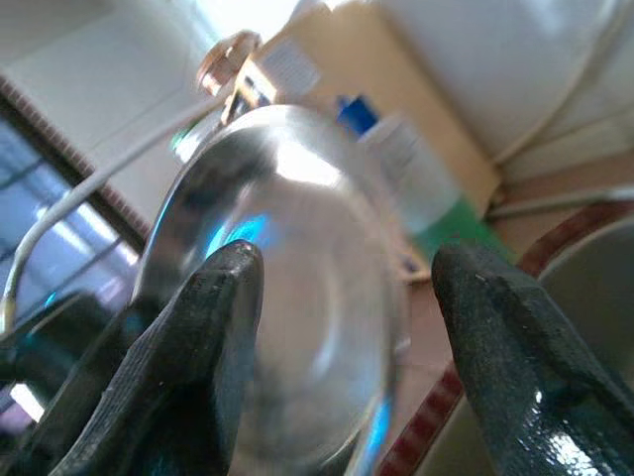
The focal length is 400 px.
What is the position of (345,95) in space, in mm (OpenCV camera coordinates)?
(24, -125, 361)

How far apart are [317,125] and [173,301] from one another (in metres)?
0.089

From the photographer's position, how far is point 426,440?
0.868 ft

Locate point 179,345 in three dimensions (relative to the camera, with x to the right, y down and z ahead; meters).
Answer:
(-0.022, 0.017, 0.061)

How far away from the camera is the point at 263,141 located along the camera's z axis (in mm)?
170

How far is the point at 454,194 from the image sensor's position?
316 millimetres

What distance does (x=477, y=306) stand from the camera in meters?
0.074

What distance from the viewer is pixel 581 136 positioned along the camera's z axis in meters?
0.370

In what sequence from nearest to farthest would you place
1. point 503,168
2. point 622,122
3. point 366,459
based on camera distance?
point 366,459 < point 622,122 < point 503,168

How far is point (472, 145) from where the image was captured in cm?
43.0

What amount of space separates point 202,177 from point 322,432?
0.129 metres

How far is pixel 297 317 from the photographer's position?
0.533 feet

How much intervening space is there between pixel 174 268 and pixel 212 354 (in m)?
0.165

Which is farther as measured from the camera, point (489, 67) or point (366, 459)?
point (489, 67)

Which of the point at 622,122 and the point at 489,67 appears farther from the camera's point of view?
the point at 489,67

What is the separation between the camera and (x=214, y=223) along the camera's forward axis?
20.8cm

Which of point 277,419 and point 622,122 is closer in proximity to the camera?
point 277,419

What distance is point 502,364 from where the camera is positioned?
66mm

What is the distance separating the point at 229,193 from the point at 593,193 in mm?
299

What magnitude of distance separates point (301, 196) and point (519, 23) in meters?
0.302

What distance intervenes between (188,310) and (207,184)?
142 mm

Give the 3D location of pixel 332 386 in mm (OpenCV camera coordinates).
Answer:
(5, 55, 142)

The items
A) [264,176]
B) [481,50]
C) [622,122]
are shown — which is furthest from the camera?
[481,50]
